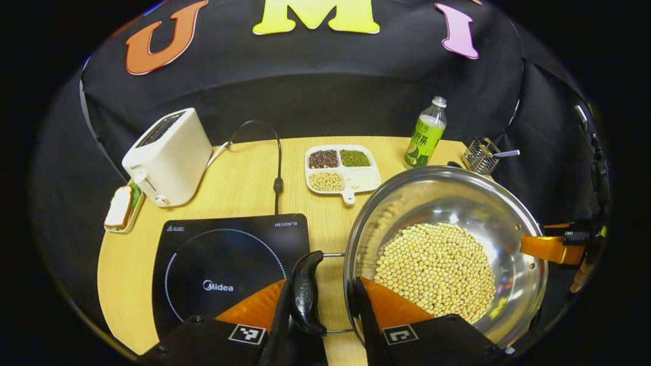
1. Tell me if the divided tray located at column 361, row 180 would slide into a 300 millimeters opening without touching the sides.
yes
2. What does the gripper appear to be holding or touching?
It appears to be at the black handle of a large metal pan.
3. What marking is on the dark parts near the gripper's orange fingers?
Black-and-white square tags
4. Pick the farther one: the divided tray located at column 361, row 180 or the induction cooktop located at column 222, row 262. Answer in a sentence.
Between the divided tray located at column 361, row 180 and the induction cooktop located at column 222, row 262, the one lying at greater depth is the divided tray.
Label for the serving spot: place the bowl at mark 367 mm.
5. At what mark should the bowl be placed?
The bowl should be placed at mark 367 mm.
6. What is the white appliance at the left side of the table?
It is a white toaster.
